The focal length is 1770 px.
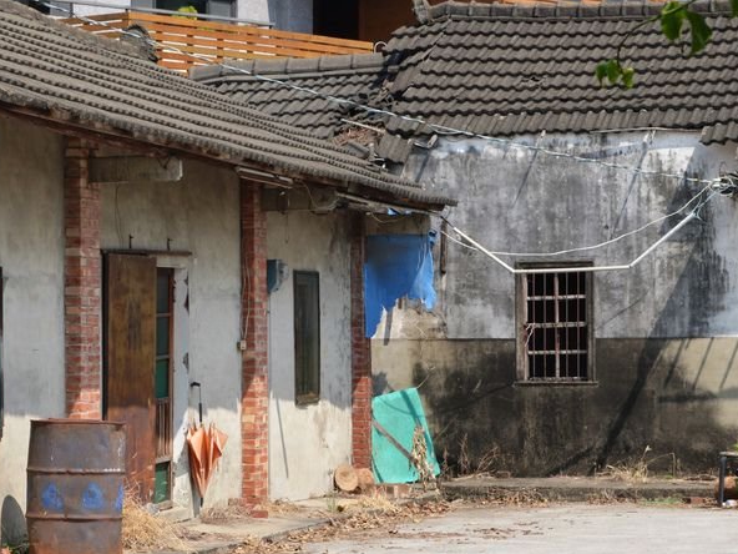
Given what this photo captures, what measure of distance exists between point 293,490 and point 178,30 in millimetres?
15076

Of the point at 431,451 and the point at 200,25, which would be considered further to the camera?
the point at 200,25

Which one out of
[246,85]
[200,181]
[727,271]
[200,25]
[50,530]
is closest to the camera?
[50,530]

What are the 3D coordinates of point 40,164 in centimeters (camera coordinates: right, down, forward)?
(-238, -82, 1280)

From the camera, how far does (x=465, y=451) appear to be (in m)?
20.1

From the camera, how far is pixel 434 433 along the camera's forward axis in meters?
20.2

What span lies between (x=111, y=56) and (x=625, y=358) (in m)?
6.55

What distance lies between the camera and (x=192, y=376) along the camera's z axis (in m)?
15.5

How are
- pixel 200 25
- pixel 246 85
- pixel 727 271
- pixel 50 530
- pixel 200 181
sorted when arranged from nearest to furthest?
pixel 50 530 < pixel 200 181 < pixel 727 271 < pixel 246 85 < pixel 200 25

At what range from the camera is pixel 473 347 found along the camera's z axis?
2019 cm

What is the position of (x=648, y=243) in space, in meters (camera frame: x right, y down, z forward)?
(3.08, -0.36, 19.59)

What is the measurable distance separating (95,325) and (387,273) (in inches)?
253

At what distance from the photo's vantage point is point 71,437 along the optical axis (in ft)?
38.4

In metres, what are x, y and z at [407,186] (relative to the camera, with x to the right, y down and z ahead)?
(0.39, -0.93, 18.24)

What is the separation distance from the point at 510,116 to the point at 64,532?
9.97 meters

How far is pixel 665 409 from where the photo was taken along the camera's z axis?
770 inches

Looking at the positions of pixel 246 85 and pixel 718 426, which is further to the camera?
pixel 246 85

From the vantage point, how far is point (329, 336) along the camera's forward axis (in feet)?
61.3

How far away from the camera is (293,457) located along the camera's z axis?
17.4 meters

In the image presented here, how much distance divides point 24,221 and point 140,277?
1.95 m

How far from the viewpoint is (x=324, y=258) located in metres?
18.7

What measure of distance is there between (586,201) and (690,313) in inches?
66.7
